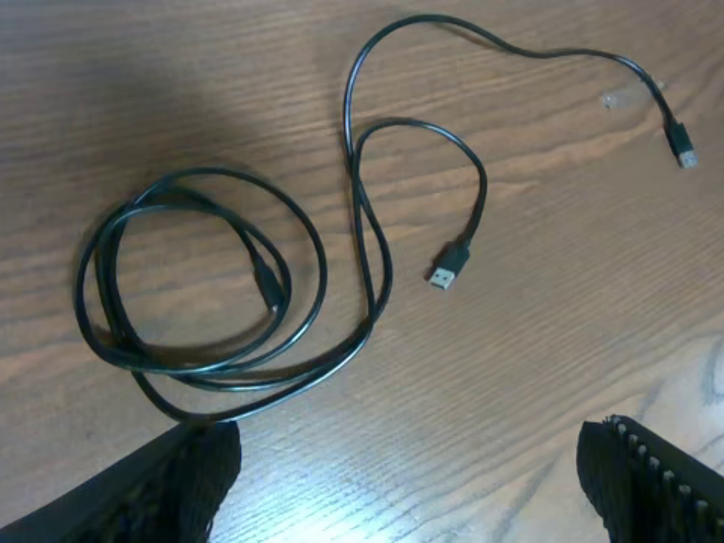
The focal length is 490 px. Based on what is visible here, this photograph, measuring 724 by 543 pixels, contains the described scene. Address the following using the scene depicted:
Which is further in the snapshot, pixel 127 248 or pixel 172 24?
pixel 172 24

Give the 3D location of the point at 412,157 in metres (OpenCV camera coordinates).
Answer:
(0.036, -0.079, 0.339)

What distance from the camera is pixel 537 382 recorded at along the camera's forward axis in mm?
331

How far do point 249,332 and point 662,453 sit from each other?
242 millimetres

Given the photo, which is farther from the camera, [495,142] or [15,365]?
[495,142]

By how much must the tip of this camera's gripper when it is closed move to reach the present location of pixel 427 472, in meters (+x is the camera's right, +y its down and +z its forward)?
(0.032, 0.090, 0.204)

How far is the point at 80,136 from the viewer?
28.6cm

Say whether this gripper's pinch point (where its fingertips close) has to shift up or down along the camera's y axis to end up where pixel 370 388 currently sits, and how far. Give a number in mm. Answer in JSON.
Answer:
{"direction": "down", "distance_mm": 37}

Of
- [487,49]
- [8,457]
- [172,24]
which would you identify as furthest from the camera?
[487,49]

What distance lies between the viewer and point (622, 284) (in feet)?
1.202

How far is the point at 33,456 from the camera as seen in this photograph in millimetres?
252

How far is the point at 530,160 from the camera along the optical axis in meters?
0.366

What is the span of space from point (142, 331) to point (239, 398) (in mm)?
63

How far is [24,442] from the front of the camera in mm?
252

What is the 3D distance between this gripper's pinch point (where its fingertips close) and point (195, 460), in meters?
0.039

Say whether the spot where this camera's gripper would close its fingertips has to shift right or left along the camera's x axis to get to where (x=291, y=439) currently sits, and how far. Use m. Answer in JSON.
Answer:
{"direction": "left", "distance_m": 0.048}

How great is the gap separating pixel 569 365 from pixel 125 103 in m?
0.332

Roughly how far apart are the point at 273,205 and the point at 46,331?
0.134 m

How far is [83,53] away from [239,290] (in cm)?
16.2

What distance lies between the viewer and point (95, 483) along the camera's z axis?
7.1 centimetres

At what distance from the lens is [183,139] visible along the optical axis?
301 mm

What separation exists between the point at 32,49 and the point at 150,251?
0.425ft

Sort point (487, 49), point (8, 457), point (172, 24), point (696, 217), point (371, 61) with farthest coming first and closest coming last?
point (696, 217)
point (487, 49)
point (371, 61)
point (172, 24)
point (8, 457)

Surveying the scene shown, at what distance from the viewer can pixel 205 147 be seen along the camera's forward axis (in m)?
0.303

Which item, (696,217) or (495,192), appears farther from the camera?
(696,217)

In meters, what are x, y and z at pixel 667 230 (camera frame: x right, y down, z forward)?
(0.260, -0.035, 0.391)

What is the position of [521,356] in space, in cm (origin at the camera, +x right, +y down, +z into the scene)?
(11.1, 5.9, 33.1)
